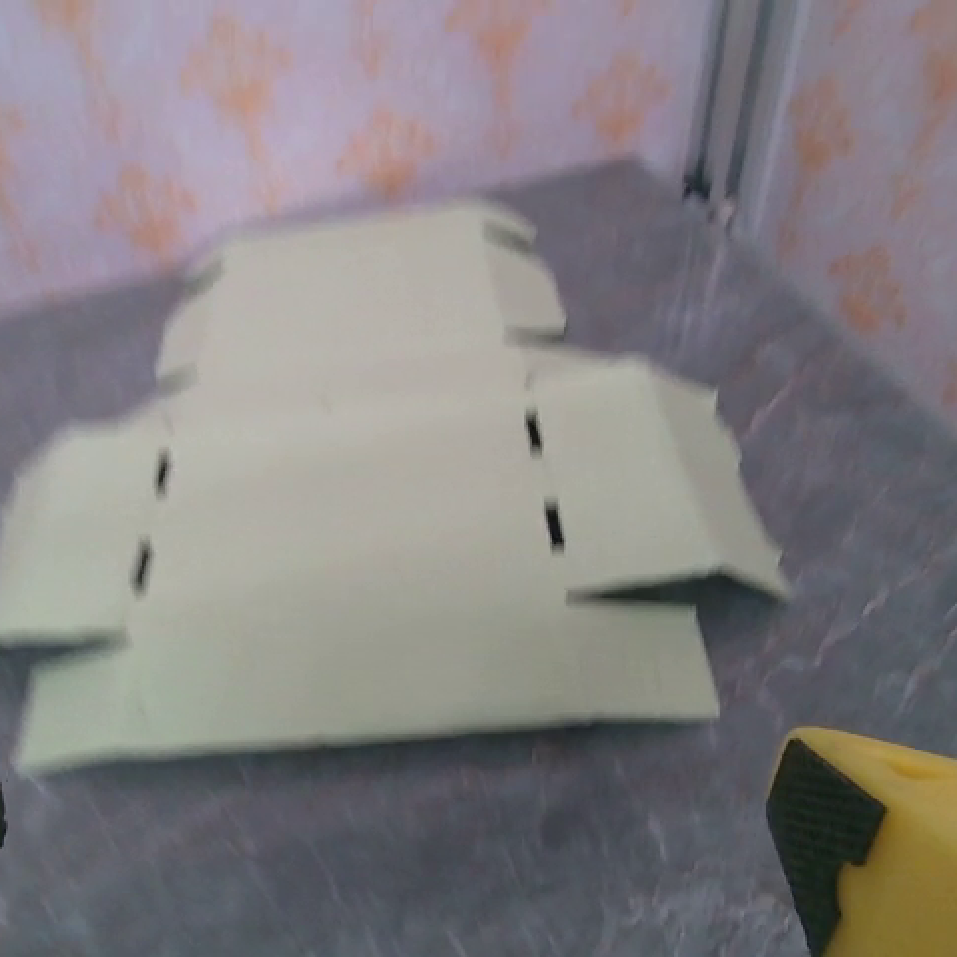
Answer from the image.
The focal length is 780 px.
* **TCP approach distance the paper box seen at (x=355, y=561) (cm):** 16
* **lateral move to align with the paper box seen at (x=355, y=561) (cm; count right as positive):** -1
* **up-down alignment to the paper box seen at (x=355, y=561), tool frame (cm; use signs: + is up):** -7
